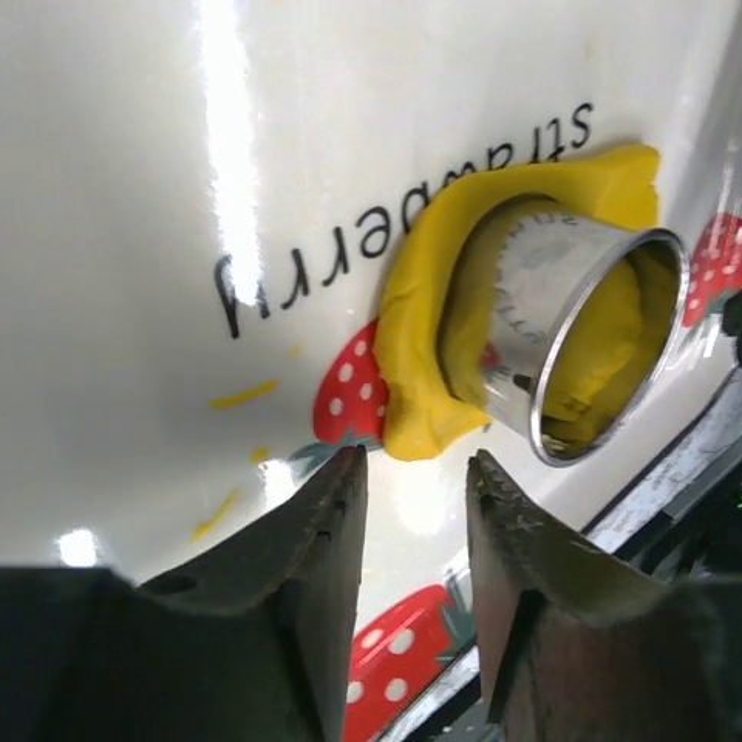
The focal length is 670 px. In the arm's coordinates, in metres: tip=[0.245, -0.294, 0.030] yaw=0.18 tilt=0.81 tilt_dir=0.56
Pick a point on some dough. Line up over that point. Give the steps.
Dough: pixel (413, 340)
Where the gripper would land: (367, 430)
Gap right in the image ≈ 0.009 m
Gap up in the image ≈ 0.024 m
Image right, in the arm's axes = (cos(yaw), sin(yaw)) = (cos(0.18), sin(0.18)) = (0.984, 0.179)
Image up, in the arm's axes = (-sin(yaw), cos(yaw)) = (-0.179, 0.984)
Move = gap right · image right + gap up · image up = 0.009 · (0.984, 0.179) + 0.024 · (-0.179, 0.984) = (0.005, 0.025) m
New position = tip + move = (0.245, -0.294) + (0.005, 0.025) = (0.250, -0.269) m
Length of the move = √(0.005² + 0.025²) = 0.025 m
Lined up before the move (within 0.02 m)? 0.025 ≥ 0.02, so no
